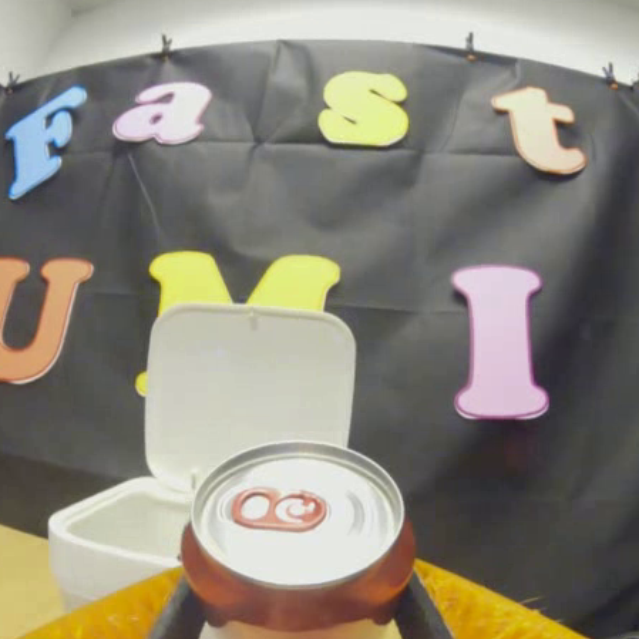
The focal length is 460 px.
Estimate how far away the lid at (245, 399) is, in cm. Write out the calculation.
Actual span ~ 18.7 cm
Opposite edges: (145, 395), (352, 404)
Apparent span = sqrt((352 - 145)**2 + (404 - 395)**2) = 207 px
Depth = focal length * actual span / apparent span = 460 * 18.7 / 207 = 41.6 cm
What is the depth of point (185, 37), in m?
0.901
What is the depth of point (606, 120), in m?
0.718
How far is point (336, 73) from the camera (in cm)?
83.8
